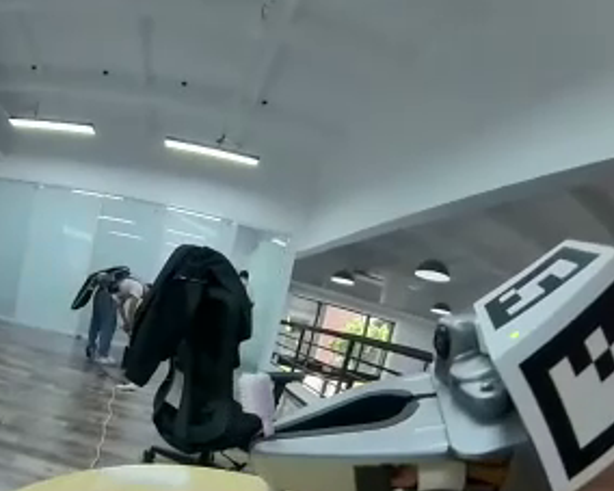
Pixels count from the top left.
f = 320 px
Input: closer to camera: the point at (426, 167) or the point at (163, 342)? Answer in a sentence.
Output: Measured from the camera, the closer of the point at (426, 167) and the point at (163, 342) is the point at (163, 342).
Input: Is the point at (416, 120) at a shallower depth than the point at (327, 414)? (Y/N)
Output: N
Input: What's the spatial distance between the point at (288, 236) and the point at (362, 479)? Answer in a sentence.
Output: From the point at (288, 236) to the point at (362, 479) it is 5.13 m.
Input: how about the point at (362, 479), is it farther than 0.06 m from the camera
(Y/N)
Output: Y
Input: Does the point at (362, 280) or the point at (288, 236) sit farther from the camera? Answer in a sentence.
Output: Comparing the point at (362, 280) with the point at (288, 236), the object at greater depth is the point at (362, 280).
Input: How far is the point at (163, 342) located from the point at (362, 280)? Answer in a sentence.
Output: A string stretched from the point at (163, 342) to the point at (362, 280) would measure 6.01 m.
